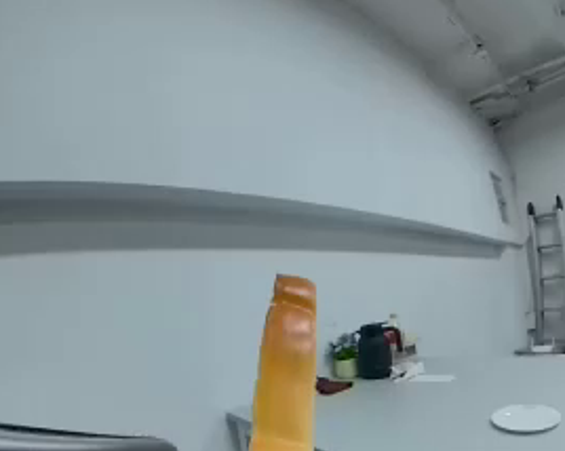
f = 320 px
(1) Looking at this photo, would you say point (x=361, y=70) is nearer to the camera than point (x=498, y=247)?
Solution: yes
(2) how about point (x=144, y=178), is it farther than 42 centimeters from the camera
Solution: yes
(3) At what distance from the camera does point (x=397, y=112) appear?
Solution: around 192 centimeters
(4) Quick sanity check: point (x=325, y=152) more than 200 centimeters out from the camera?
Solution: no
